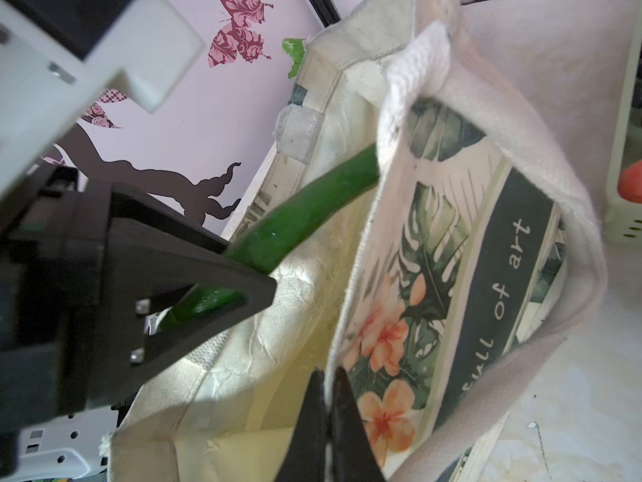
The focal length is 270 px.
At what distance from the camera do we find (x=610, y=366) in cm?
21.2

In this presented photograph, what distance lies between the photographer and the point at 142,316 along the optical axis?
104 millimetres

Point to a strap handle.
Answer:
(570, 233)

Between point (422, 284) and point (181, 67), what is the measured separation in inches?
5.07

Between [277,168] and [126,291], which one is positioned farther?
[277,168]

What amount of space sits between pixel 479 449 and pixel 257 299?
0.792ft

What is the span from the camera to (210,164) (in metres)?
0.61

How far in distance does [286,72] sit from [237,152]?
217mm

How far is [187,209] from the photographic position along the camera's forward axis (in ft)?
2.03

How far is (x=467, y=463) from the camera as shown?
0.771 ft

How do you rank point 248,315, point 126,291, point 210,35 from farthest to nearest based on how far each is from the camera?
point 210,35
point 248,315
point 126,291

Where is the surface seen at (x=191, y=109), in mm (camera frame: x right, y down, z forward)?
(-263, -253, 548)

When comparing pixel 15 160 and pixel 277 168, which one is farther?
pixel 277 168

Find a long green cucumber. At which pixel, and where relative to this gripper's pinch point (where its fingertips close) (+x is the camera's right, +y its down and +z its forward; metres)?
(311, 213), offset (-0.007, -0.061, 0.051)

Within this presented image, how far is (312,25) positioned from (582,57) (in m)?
0.55

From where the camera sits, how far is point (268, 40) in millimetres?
587

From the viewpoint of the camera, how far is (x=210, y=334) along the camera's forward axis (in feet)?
0.44

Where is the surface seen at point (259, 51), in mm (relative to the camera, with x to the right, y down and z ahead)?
(-135, -393, 585)

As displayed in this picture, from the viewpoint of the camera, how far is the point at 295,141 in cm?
21.2
